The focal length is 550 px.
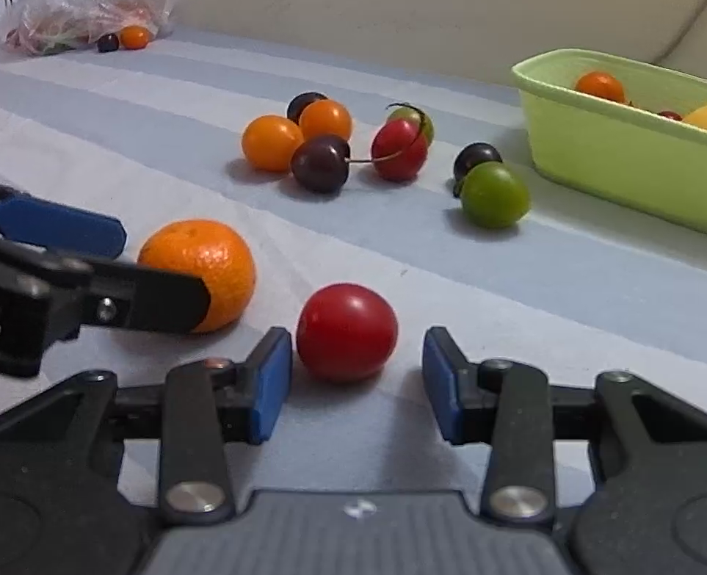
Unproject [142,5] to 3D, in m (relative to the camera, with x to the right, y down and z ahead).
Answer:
(-0.235, -0.302, 0.509)

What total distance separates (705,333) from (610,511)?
0.521 ft

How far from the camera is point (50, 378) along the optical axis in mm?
158

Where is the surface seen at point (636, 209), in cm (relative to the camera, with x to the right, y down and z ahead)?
(14.3, -3.6, 24.9)

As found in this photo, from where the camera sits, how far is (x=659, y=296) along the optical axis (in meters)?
0.19

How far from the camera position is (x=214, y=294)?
0.16m

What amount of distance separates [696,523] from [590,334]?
0.449ft

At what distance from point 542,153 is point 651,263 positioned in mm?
87

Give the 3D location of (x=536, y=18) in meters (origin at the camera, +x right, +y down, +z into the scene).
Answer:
(0.156, -0.223, 0.403)

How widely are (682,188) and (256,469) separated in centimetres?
22.0

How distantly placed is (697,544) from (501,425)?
1.47 inches

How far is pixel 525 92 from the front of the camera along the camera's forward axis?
247 mm

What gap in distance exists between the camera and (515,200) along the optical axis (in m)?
0.22

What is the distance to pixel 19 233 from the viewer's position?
168 mm

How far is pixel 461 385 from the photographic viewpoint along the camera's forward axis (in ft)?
0.34

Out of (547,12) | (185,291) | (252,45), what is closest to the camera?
(185,291)

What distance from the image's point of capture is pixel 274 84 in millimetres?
400

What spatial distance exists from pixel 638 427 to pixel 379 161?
0.661 ft

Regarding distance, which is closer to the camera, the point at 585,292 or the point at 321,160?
the point at 585,292

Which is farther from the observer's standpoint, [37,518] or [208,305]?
[208,305]

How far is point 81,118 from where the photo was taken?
1.097ft

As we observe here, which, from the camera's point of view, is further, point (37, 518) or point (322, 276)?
point (322, 276)

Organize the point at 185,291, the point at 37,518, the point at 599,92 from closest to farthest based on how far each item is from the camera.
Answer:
the point at 37,518, the point at 185,291, the point at 599,92
